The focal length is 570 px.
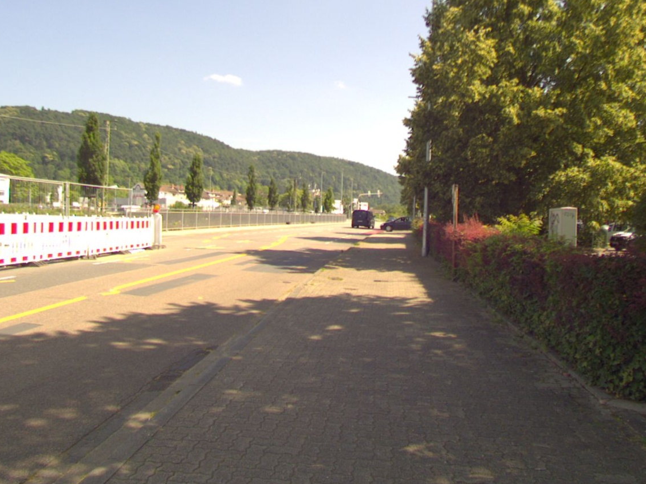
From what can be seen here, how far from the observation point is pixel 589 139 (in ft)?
48.9

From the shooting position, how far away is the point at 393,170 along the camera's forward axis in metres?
61.5

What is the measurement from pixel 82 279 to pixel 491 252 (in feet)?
25.1

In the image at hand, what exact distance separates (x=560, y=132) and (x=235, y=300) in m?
9.44

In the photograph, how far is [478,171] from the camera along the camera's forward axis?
1599 centimetres

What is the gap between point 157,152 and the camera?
36.2 m

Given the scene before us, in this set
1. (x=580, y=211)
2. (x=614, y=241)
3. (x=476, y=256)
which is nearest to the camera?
(x=476, y=256)

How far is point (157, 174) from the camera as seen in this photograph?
35700mm

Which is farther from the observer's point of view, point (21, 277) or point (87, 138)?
point (87, 138)

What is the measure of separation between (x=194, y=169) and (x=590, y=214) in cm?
3354

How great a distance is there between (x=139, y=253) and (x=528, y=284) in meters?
13.9

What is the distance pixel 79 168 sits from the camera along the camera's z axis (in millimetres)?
29022

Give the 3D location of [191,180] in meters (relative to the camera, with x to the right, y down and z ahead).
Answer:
(-9.99, -4.52, 42.69)

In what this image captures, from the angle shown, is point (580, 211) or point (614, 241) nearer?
point (580, 211)

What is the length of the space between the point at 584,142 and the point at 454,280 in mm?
7087

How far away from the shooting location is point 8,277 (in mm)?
10991

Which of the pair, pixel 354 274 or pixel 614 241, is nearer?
pixel 354 274

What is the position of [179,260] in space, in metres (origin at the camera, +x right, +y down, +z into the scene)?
(-4.12, 0.51, 16.26)

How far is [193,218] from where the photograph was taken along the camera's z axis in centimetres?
3787

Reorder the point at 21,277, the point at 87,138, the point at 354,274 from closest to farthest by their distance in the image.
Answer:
the point at 21,277 → the point at 354,274 → the point at 87,138

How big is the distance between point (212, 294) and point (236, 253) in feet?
32.2

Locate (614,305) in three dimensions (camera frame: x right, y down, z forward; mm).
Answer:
(2292, 480, 4647)

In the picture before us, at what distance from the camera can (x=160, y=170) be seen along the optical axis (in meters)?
36.0
